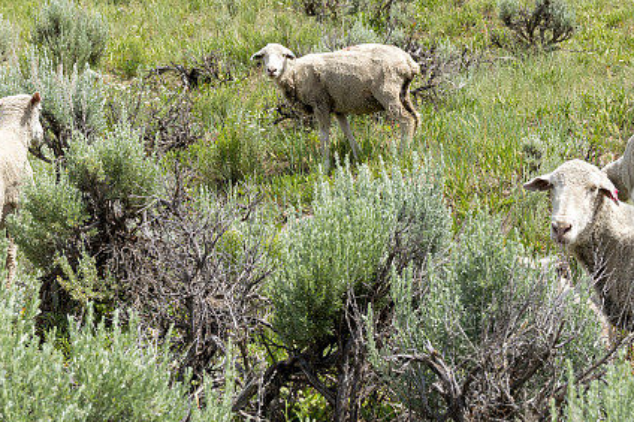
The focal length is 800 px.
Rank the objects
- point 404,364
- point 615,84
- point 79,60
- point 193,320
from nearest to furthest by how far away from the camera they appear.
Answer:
point 404,364 → point 193,320 → point 615,84 → point 79,60

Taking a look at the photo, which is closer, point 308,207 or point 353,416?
point 353,416

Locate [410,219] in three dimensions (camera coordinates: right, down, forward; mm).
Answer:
(602, 52, 5130)

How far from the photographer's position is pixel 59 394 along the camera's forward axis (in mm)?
2679

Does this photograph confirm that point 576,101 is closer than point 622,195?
No

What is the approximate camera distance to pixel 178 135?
911 centimetres

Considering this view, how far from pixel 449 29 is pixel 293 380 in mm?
8452

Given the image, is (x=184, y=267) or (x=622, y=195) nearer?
(x=184, y=267)

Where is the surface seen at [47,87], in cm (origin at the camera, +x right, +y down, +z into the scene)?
(-272, -125, 829)

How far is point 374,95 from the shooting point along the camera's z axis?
892 centimetres

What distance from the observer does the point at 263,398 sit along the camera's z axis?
14.9ft

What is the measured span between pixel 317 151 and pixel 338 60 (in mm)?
1089

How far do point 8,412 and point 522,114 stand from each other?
7.31m

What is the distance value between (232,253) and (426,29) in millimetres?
7100

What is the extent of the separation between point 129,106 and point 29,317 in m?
6.79

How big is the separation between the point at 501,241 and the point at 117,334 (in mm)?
2229

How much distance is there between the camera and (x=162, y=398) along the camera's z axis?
2.79 m

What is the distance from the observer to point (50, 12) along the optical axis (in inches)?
453

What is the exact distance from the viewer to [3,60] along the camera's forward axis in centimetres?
1183

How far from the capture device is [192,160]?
897 cm

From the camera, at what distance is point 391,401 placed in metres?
4.55

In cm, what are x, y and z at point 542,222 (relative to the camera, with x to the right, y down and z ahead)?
(190, 9, 668)

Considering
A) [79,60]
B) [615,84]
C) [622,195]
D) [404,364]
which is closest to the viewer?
[404,364]
